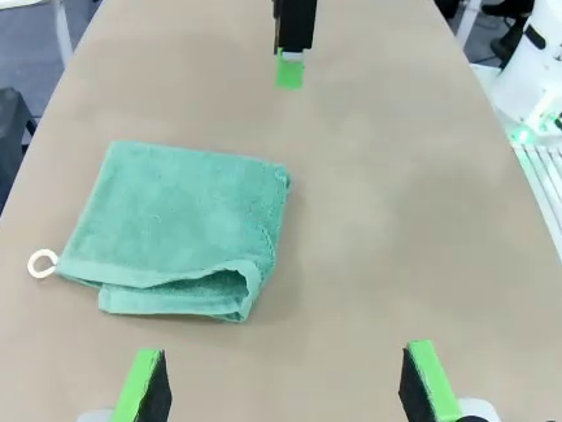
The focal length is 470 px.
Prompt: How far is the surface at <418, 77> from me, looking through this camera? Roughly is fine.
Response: 64 centimeters

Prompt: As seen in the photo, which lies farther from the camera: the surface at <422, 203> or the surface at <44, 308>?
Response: The surface at <422, 203>

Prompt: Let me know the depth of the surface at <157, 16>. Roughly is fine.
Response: 69 centimeters

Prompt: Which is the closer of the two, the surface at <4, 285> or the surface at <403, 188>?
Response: The surface at <4, 285>

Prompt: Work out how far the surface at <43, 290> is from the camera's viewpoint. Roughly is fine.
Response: 39 centimeters

